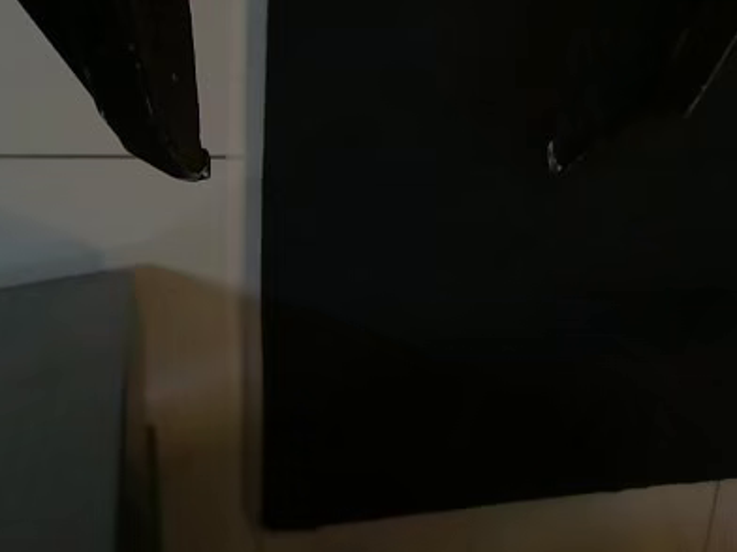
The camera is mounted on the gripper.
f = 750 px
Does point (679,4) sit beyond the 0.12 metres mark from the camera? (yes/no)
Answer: No.
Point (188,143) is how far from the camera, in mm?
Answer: 99 millimetres.
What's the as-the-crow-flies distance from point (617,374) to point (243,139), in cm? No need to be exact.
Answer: 51 centimetres.
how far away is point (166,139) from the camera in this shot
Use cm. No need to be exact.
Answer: 9 centimetres.
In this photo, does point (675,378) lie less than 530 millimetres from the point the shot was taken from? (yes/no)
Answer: No.
